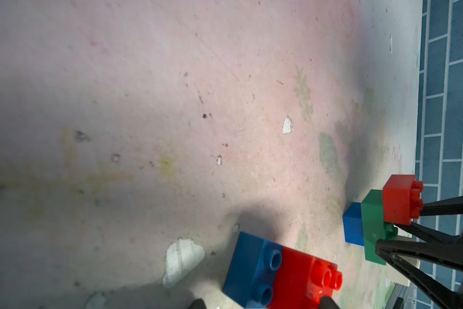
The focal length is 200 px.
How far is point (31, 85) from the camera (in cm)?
5.4
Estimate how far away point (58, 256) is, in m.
0.060
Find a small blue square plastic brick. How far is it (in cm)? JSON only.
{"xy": [256, 259], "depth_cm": 9.2}
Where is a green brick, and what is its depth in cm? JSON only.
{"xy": [377, 229], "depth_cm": 18.5}
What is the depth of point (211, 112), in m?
0.091
